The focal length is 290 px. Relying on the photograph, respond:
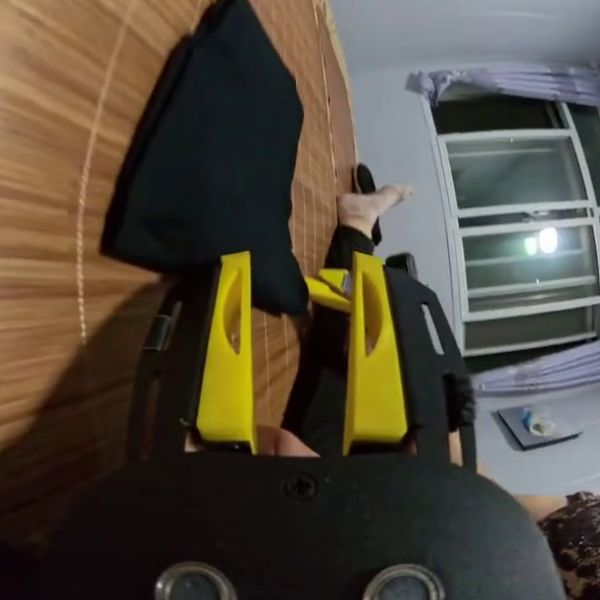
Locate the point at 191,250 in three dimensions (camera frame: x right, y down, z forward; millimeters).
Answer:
(-76, -33, 190)

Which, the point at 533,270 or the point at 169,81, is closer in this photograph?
the point at 169,81

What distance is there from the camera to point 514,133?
2.045 m

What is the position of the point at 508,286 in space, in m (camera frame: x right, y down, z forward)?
(1.935, -0.073, 2.262)

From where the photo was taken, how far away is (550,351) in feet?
7.061

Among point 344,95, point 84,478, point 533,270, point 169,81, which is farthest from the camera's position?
point 533,270

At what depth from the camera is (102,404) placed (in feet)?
0.434

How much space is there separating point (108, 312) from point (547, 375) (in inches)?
119.40

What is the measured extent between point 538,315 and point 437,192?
155.1cm

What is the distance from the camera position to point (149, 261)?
0.535 ft

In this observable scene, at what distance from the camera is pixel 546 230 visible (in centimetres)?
208.7

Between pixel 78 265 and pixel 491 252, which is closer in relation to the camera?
pixel 78 265

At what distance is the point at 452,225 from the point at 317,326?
2270mm

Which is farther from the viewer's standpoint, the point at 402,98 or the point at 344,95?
the point at 402,98

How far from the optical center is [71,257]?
0.382 feet

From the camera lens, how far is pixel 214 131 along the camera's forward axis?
20.0 cm

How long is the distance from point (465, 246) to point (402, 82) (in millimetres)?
1754

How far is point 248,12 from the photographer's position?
23.9 centimetres

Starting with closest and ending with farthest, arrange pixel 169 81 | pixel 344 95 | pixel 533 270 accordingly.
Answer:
pixel 169 81 < pixel 344 95 < pixel 533 270

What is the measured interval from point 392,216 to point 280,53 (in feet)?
6.975

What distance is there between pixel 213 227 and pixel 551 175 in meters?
3.355

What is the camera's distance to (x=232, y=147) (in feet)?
0.737

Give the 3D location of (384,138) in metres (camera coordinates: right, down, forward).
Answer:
(0.793, -1.482, 2.328)
